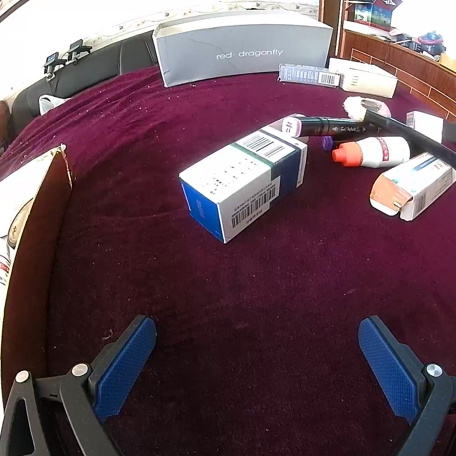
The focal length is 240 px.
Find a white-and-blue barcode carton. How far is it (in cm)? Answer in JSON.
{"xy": [235, 184], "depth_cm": 11.7}
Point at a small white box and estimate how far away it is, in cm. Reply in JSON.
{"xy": [358, 77], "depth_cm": 27.1}
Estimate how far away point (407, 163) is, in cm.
15.9
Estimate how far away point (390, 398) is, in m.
0.067
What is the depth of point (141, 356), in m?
0.091
